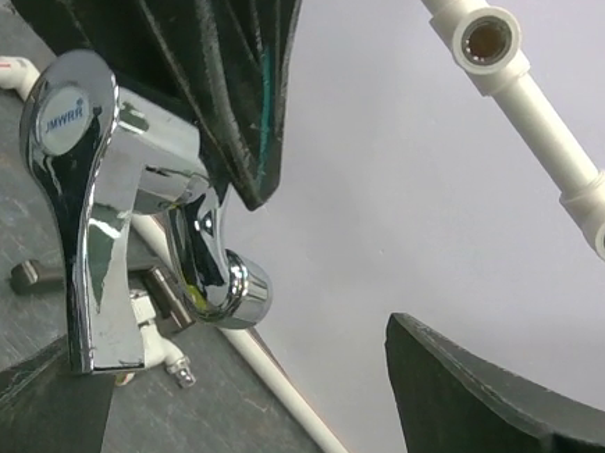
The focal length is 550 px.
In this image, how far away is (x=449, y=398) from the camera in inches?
4.02

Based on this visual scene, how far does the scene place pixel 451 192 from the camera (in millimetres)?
695

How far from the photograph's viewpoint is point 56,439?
0.320ft

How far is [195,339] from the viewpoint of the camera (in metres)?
0.59

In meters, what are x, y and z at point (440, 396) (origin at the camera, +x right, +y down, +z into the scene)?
(0.027, 0.033, 0.107)

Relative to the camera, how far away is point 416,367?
0.12 metres

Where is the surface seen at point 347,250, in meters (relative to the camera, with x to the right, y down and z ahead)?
(0.058, 0.033, 0.730)

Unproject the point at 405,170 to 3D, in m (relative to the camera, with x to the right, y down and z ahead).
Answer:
(0.129, -0.071, 0.706)

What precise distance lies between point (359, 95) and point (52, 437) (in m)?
0.66

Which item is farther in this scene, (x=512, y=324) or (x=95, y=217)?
(x=512, y=324)

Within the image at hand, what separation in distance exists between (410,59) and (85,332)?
0.66 m

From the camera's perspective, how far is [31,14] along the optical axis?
141 mm

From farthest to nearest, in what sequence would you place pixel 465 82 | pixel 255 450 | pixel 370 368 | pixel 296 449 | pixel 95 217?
pixel 370 368
pixel 465 82
pixel 296 449
pixel 255 450
pixel 95 217

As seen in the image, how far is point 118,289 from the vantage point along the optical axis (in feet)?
0.37

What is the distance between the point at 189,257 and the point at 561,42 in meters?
0.64

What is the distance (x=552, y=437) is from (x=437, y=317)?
0.66 meters

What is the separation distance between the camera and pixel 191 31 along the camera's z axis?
0.12m

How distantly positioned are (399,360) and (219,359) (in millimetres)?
504

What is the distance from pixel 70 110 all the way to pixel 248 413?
0.54 metres

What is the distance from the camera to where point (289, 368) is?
754mm

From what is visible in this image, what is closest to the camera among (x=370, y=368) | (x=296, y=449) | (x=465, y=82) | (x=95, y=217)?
(x=95, y=217)

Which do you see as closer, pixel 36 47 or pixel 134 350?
pixel 134 350

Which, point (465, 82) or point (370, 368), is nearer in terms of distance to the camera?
point (465, 82)
